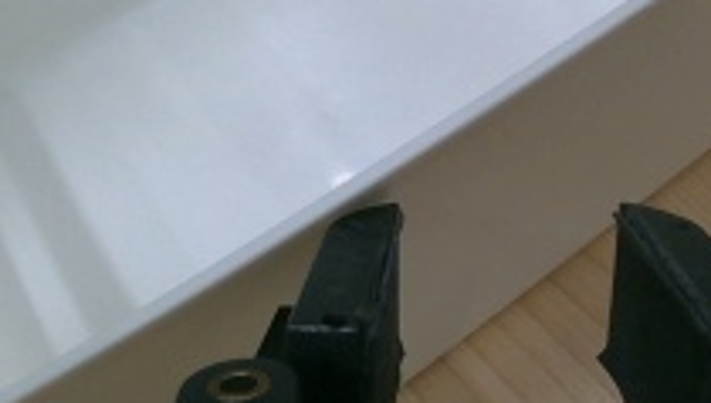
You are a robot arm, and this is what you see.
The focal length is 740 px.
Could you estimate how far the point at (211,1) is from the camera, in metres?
Estimated at 0.269 metres.
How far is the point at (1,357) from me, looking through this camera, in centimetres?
It's about 21.1 centimetres away.
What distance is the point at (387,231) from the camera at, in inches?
It's about 3.6 inches away.
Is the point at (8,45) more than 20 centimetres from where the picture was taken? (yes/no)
Yes.
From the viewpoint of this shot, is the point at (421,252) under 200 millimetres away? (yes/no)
Yes.
